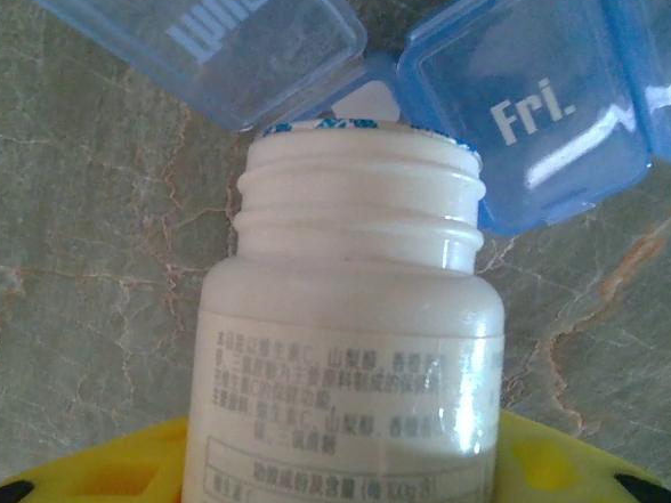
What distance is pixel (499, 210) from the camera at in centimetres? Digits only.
7.9
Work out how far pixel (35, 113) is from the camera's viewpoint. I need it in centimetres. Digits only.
10.3
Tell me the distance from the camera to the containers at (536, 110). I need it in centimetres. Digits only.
6.9
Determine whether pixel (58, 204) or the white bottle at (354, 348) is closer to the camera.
white bottle at (354, 348)
